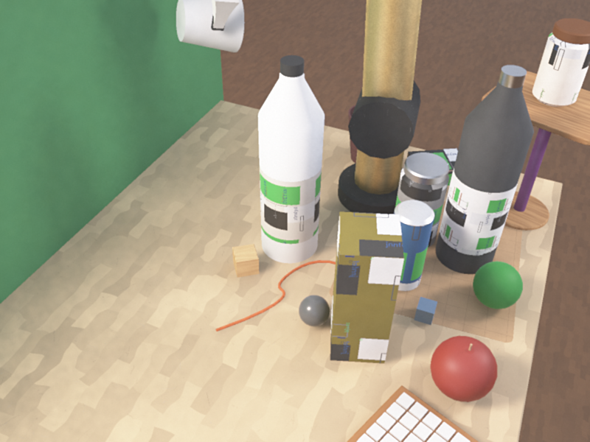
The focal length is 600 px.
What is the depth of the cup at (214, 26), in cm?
91.3
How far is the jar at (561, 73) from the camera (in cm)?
79.3
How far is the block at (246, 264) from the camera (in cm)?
90.0
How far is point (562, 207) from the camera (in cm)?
210.8
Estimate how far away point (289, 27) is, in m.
3.239
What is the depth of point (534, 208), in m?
1.019
